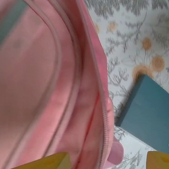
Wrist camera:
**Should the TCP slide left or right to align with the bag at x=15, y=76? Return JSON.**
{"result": "left"}

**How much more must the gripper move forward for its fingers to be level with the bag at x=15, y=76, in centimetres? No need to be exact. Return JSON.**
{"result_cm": 7}

